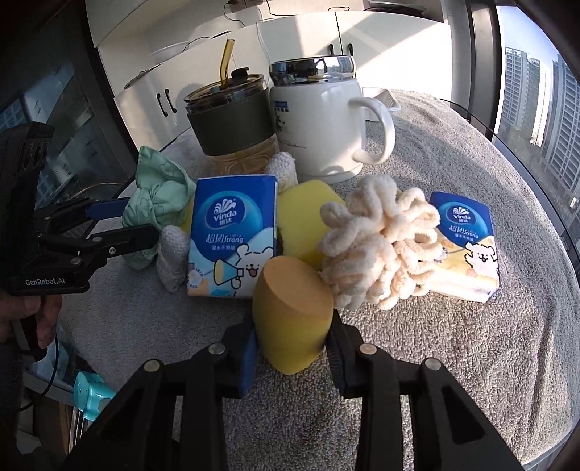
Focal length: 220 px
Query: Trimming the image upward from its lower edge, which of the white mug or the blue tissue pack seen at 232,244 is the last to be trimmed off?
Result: the white mug
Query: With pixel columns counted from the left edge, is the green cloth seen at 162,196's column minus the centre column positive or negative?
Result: negative
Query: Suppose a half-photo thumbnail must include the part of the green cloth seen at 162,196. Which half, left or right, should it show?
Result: left
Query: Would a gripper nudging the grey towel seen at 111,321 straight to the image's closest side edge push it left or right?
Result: left
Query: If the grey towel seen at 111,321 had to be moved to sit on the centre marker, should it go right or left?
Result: right
